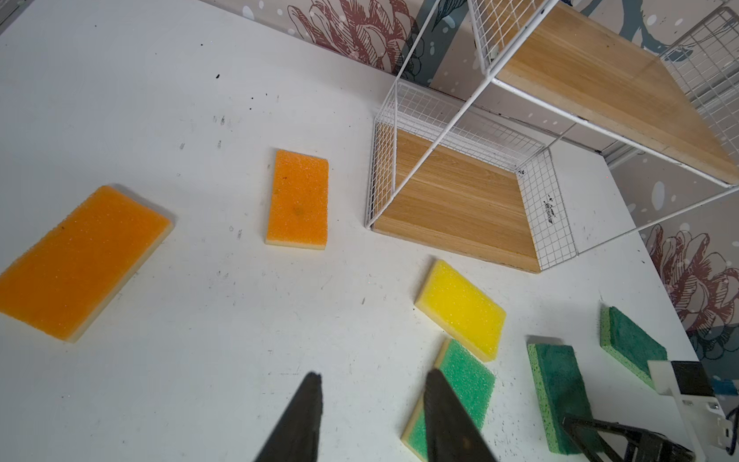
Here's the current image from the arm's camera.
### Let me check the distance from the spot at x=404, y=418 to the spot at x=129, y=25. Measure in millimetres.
~576 mm

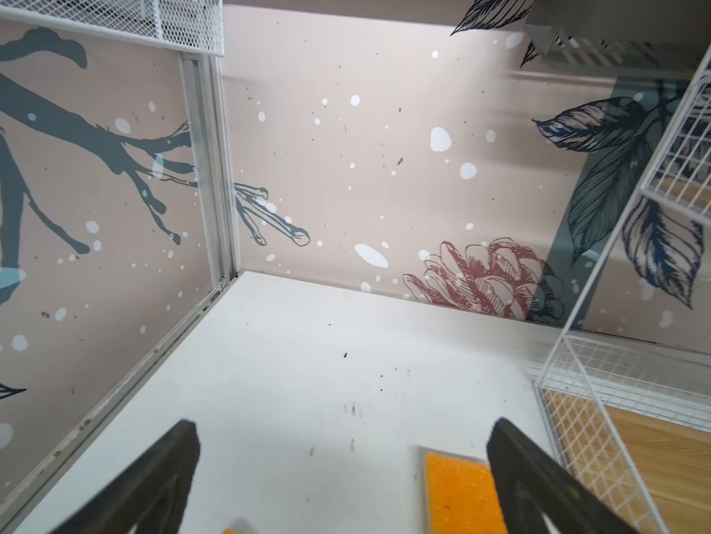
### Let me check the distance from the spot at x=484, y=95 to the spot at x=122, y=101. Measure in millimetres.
~450 mm

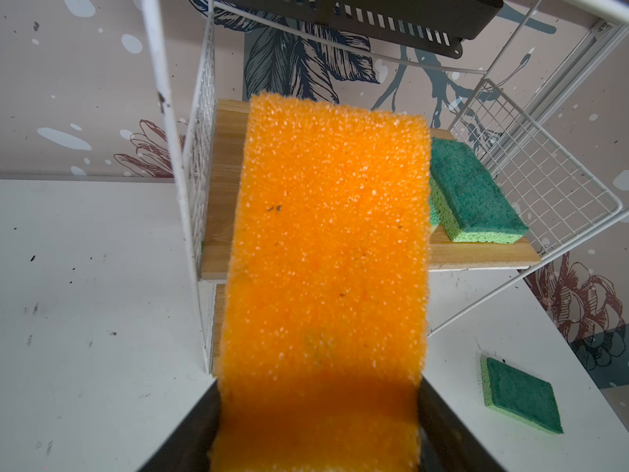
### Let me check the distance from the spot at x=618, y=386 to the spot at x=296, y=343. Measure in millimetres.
~778 mm

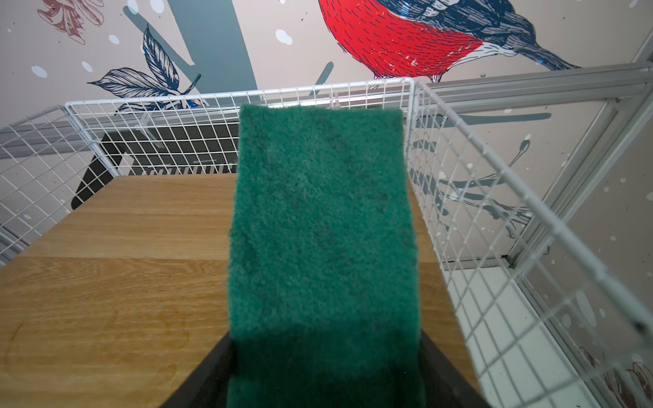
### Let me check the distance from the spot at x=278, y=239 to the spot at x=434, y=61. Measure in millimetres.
~380 mm

